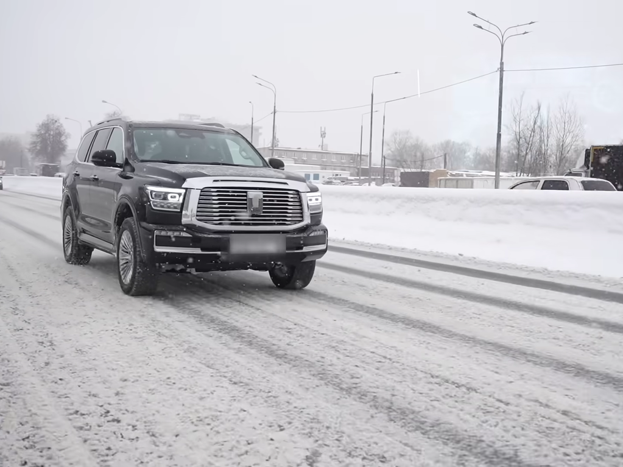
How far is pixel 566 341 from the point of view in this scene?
492 cm

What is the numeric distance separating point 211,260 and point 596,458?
3747mm

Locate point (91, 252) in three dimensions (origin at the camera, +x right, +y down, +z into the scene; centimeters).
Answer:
(-301, 26, 854)

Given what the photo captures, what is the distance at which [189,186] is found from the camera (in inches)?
226

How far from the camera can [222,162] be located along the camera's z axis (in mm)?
7081

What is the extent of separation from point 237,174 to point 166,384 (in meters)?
2.84

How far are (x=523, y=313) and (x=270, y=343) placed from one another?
2664 millimetres

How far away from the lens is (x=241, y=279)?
755 centimetres

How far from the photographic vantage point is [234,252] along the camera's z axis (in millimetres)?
5797

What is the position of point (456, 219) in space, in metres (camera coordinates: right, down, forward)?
(2.88, -0.28, 12.62)

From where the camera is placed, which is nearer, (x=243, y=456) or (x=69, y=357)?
(x=243, y=456)

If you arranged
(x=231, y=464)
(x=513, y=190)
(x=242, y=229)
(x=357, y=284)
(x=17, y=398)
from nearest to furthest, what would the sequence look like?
(x=231, y=464)
(x=17, y=398)
(x=242, y=229)
(x=357, y=284)
(x=513, y=190)

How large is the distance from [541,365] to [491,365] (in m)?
0.35

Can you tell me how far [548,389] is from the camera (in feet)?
12.2

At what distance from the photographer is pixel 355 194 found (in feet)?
52.6

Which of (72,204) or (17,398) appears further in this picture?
(72,204)

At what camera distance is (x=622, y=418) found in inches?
129

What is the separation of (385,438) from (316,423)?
14.0 inches

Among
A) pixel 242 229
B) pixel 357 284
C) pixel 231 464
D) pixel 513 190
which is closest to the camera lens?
pixel 231 464

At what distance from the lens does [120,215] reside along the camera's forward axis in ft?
21.2

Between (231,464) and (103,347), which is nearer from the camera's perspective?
(231,464)

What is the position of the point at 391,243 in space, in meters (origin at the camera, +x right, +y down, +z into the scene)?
(1.65, 0.21, 13.12)

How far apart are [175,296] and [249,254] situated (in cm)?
102
